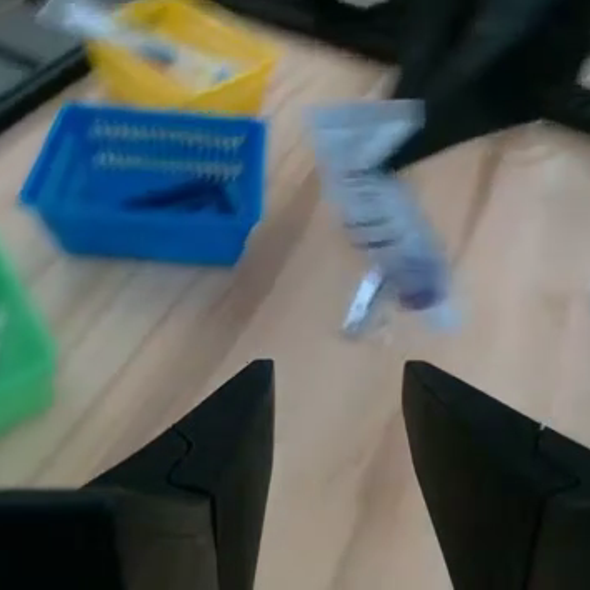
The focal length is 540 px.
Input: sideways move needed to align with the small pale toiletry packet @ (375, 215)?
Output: It comes to 0.6 inches to the right.
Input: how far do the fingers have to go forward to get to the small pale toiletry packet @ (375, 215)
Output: 2.8 inches ahead.
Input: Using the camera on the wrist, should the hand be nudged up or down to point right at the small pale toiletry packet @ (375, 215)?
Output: Up, in the image.
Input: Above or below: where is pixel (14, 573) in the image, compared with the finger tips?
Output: Pixel (14, 573) appears below the finger tips in the image.
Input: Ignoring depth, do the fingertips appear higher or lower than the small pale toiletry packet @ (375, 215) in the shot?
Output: In the shot, the fingertips appear lower than the small pale toiletry packet @ (375, 215).
